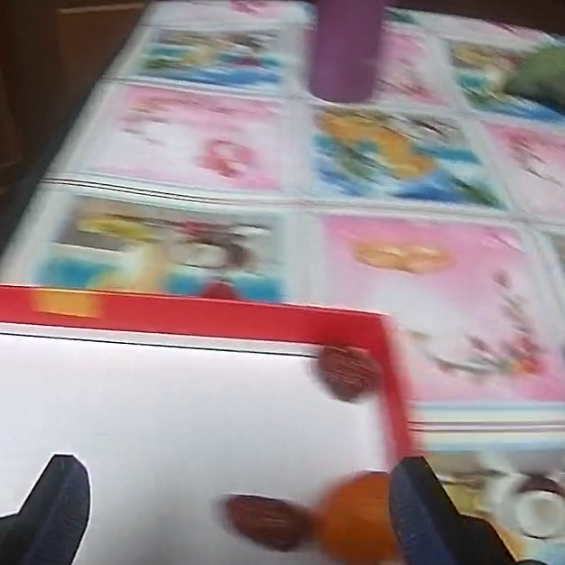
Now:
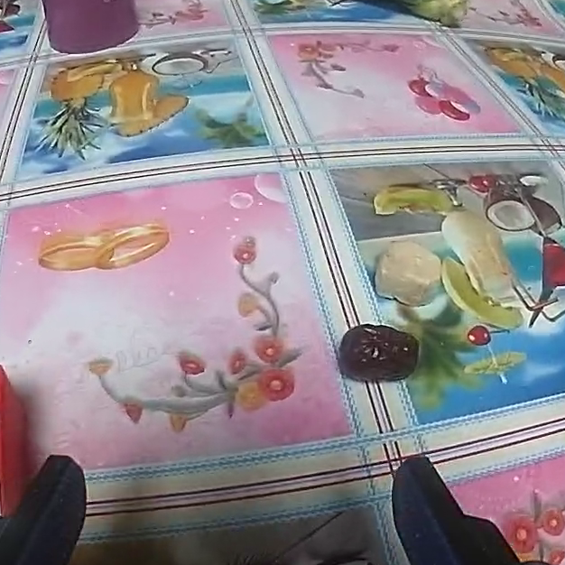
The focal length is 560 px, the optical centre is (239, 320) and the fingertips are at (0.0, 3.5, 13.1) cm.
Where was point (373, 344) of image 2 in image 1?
out of view
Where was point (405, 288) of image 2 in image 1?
out of view
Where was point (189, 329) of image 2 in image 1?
[473, 323]
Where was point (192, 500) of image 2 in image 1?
[490, 428]
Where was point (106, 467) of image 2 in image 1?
[433, 401]
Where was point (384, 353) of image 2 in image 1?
out of view
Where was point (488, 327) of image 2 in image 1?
out of view
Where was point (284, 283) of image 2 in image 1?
[529, 304]
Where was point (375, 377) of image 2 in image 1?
out of view
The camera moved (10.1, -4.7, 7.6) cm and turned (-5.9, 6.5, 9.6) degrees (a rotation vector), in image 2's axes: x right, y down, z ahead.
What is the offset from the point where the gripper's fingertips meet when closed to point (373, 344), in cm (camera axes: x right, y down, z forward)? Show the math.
Match in image 1: out of view, so can't triangulate
Depth ≈ 17.3 cm
Right of the camera = (x - centre x) × depth / focal length = (373 - 239) × 17.3 / 560 = 4.1 cm
Down from the camera = (y - centre y) × depth / focal length = (344 - 320) × 17.3 / 560 = 0.7 cm
From the fingertips = (right, down, depth) - fingertips = (4.1, 0.7, 17.3) - (0.0, 3.5, 13.1) = (4.1, -2.8, 4.2) cm
Between the fingers? no
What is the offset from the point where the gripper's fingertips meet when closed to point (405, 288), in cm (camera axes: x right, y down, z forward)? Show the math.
Match in image 1: out of view, so can't triangulate
Depth ≈ 19.5 cm
Right of the camera ≈ 6.0 cm
Down from the camera ≈ -1.1 cm
From the fingertips = (right, down, depth) - fingertips = (6.0, -1.1, 19.5) - (0.0, 3.5, 13.1) = (6.0, -4.6, 6.4) cm
Between the fingers? no
